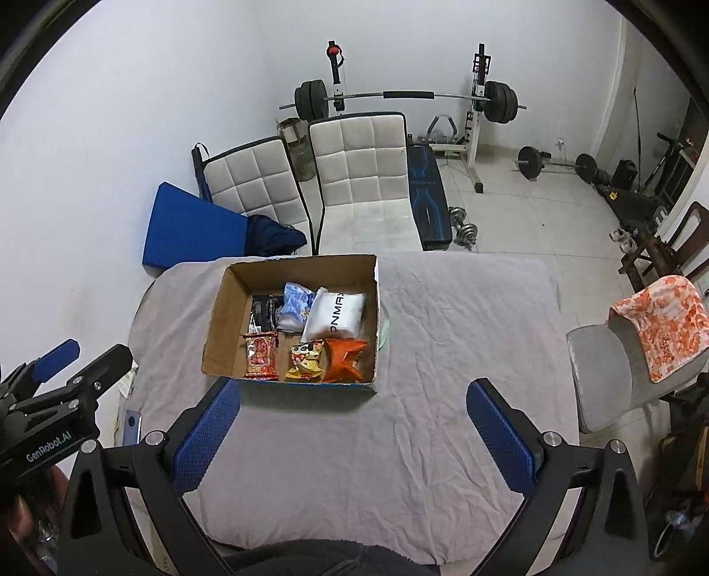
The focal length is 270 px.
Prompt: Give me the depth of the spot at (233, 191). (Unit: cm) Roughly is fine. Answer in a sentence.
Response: From the viewpoint of this photo, the spot at (233, 191) is 102 centimetres away.

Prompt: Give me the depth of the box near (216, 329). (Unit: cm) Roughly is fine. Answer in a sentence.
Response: From the viewpoint of this photo, the box near (216, 329) is 52 centimetres away.

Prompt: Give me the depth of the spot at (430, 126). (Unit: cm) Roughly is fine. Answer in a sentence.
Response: From the viewpoint of this photo, the spot at (430, 126) is 180 centimetres away.

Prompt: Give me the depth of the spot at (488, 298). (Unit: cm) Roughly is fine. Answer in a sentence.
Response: From the viewpoint of this photo, the spot at (488, 298) is 56 centimetres away.

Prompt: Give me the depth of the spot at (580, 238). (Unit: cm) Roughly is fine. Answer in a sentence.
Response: From the viewpoint of this photo, the spot at (580, 238) is 147 centimetres away.

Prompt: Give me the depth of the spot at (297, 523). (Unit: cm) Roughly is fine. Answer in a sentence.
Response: From the viewpoint of this photo, the spot at (297, 523) is 39 centimetres away.

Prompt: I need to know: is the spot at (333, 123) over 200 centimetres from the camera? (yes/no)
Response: No

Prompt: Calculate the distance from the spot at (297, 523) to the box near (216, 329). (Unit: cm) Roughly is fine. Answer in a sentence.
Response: The spot at (297, 523) and the box near (216, 329) sit about 43 centimetres from each other.

